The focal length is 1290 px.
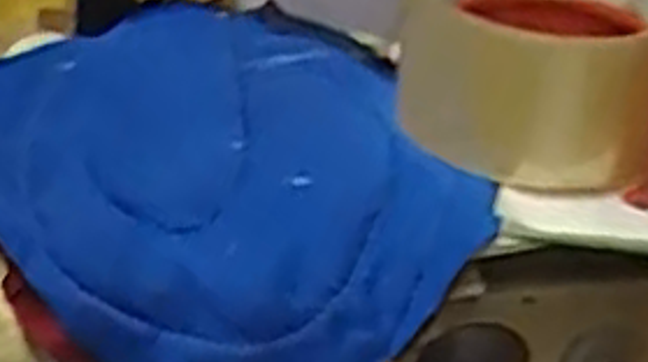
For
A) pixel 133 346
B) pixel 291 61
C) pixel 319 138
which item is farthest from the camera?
pixel 291 61

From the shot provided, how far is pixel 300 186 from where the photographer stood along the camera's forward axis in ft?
1.311

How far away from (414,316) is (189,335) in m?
0.067

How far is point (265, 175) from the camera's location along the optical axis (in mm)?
411

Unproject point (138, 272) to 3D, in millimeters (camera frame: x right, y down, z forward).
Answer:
(-56, 28, 385)

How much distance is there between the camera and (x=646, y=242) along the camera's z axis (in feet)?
1.279

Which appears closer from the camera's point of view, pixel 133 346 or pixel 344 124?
pixel 133 346

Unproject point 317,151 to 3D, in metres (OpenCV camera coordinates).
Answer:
(-0.002, -0.009, 0.414)

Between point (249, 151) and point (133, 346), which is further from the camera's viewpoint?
point (249, 151)

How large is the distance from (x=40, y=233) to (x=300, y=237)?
0.079 m

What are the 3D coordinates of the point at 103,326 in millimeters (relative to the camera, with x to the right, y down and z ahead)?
(-66, 43, 382)

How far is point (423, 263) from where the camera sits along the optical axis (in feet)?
1.263

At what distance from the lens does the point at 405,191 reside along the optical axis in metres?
0.401

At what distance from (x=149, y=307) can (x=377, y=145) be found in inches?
3.68

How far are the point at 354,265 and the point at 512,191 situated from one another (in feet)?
0.179

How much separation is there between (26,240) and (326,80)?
0.423 ft

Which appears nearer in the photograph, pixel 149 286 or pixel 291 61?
pixel 149 286

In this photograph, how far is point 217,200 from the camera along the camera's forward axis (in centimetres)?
40.7

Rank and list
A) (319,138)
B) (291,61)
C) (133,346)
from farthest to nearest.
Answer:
1. (291,61)
2. (319,138)
3. (133,346)

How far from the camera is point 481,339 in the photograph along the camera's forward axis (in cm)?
44.0

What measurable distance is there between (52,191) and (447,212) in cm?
12.3

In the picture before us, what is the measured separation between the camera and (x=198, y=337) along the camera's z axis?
38.1 centimetres

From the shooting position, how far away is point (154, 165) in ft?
1.357
